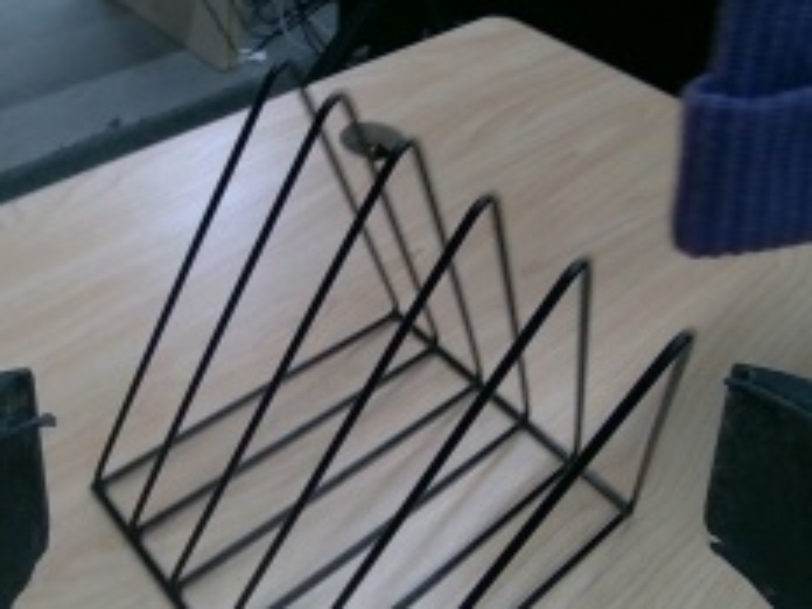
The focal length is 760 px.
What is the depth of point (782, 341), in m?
0.438
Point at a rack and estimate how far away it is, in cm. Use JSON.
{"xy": [358, 505], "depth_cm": 34.5}
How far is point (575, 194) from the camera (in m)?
0.518
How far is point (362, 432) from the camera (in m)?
0.373
